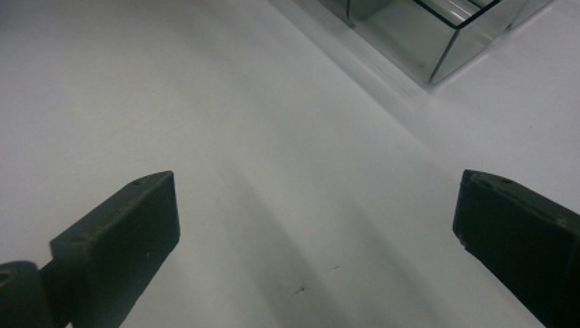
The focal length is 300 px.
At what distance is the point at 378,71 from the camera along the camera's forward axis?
16.7cm

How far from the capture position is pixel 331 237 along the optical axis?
5.31 inches

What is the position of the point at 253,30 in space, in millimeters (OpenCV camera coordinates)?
(-22, -84, 187)

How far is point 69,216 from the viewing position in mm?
150

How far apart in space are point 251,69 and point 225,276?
11.5cm

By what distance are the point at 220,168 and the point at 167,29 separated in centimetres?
10.9

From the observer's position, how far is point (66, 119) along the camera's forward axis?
0.173m

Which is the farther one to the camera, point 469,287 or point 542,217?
point 469,287

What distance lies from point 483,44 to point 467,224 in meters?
0.122

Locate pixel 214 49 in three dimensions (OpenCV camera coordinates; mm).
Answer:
(-47, -70, 184)

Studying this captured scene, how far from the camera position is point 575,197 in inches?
5.19

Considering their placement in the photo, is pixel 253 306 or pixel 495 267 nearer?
pixel 495 267

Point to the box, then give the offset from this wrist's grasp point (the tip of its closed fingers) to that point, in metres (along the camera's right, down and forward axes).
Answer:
(439,41), offset (0.056, -0.059, 0.015)

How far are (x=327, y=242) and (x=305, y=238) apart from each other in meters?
0.010

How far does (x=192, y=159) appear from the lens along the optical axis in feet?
0.512

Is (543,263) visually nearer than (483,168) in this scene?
Yes

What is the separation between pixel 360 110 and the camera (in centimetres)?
15.9

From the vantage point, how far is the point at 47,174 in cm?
16.0
